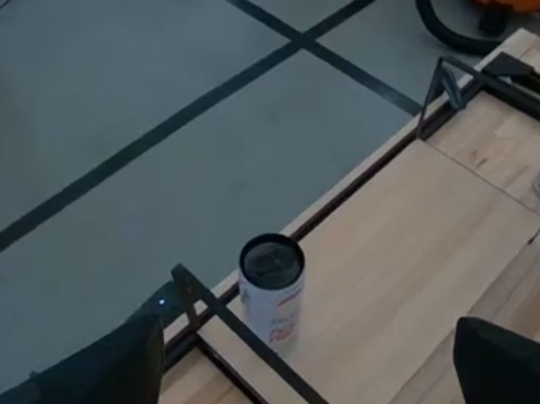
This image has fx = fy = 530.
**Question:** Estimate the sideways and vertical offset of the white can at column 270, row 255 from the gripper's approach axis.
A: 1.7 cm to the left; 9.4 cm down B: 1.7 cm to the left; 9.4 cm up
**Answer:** A

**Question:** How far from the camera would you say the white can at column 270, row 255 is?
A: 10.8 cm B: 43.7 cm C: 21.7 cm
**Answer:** B

